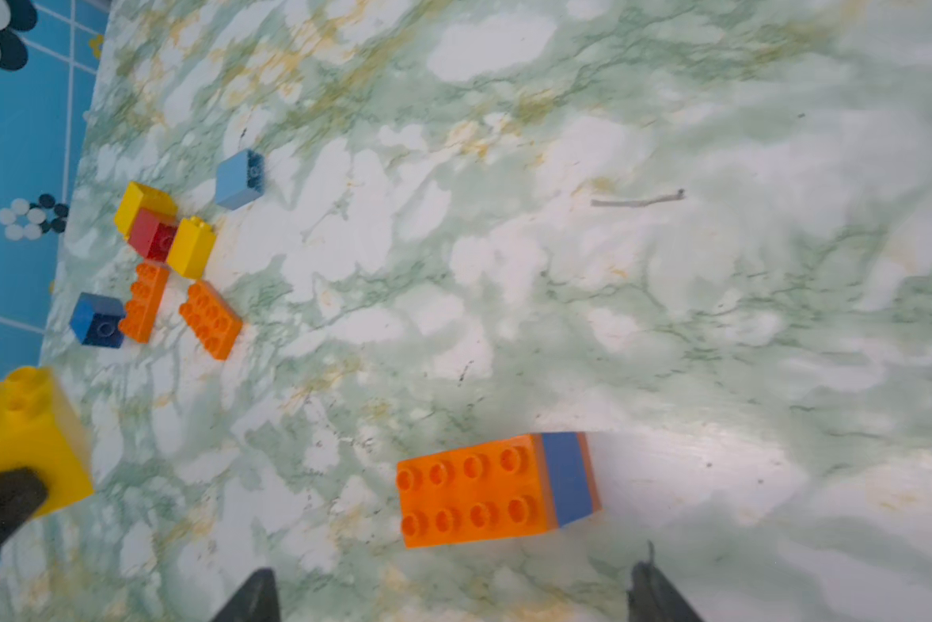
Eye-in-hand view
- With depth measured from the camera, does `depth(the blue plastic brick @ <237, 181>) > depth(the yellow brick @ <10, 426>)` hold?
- Yes
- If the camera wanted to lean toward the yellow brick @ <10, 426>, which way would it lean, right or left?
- Left
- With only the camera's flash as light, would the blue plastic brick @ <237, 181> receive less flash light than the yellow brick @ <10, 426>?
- Yes
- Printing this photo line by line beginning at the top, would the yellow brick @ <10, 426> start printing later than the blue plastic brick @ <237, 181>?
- Yes
